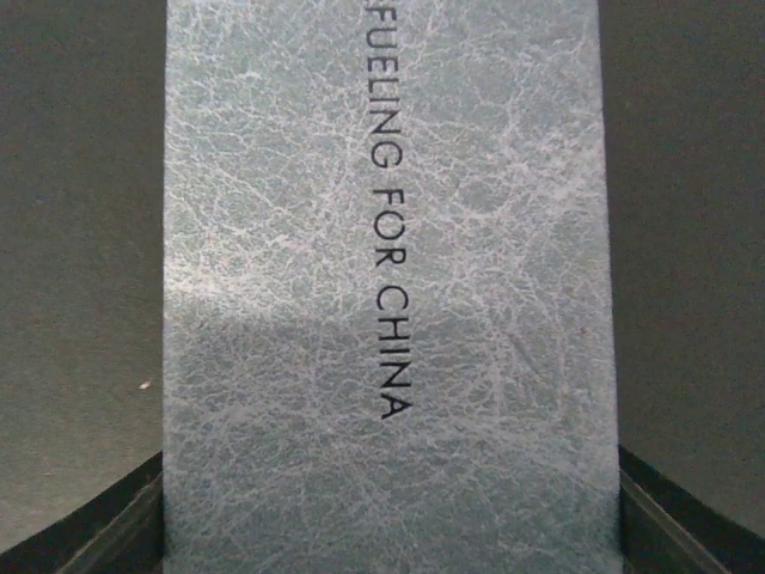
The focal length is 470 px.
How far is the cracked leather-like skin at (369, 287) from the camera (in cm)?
6.7
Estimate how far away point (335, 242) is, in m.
0.066
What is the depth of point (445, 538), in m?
0.063
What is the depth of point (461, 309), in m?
0.065
